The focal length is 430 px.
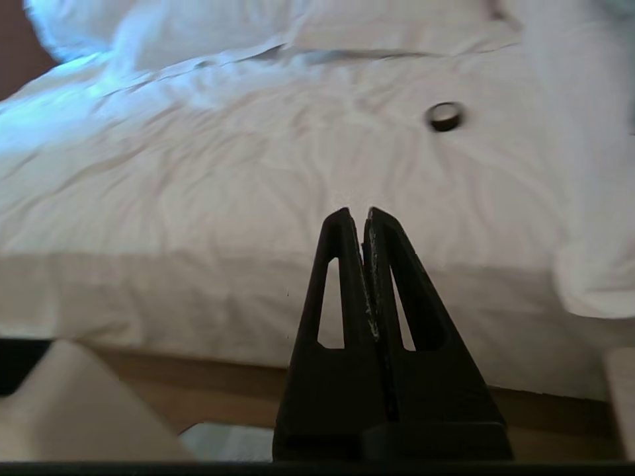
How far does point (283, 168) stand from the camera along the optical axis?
2.206 ft

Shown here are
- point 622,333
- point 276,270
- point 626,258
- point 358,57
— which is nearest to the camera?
point 626,258

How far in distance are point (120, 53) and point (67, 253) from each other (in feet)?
2.490

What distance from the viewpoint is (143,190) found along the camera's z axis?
0.721 m

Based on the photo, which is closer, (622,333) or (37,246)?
(622,333)

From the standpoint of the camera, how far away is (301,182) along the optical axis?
632 mm

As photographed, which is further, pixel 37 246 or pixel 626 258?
pixel 37 246

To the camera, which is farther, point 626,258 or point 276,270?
point 276,270

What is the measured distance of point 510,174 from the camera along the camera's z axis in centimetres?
52.2

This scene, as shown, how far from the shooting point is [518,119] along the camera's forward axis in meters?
0.611

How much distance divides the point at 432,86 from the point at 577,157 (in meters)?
0.351

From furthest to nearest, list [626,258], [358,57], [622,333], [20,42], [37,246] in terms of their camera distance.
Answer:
[20,42]
[358,57]
[37,246]
[622,333]
[626,258]

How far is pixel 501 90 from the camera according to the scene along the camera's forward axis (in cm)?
68.8

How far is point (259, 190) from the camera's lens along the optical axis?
64.1 cm

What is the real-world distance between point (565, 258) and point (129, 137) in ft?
2.799

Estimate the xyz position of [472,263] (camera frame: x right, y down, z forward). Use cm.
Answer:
(17.5, 2.9, 47.4)

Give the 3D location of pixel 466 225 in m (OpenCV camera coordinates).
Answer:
(0.174, -0.015, 0.491)

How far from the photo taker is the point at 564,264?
407 millimetres

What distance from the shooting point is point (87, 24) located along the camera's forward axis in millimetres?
1416

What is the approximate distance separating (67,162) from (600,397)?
1.014 metres

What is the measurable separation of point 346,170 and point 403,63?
379 mm

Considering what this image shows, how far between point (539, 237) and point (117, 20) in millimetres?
1468

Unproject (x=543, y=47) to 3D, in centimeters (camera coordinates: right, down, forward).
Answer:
(37.2, -31.5, 68.6)
